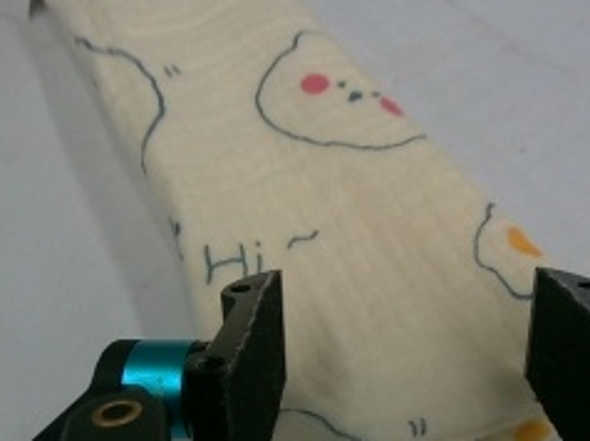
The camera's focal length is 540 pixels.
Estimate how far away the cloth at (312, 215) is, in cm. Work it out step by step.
Actual size ≈ 7.3 cm
Edge pixels: (186, 272), (444, 157)
Size in the image = √((444 - 186)² + (272 - 157)²) = 282 px
Distance from the camera = focal length × actual size / size in the image = 540 × 7.3 / 282 = 14.0 cm
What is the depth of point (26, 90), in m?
0.196
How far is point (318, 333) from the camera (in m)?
0.110
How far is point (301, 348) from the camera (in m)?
0.108
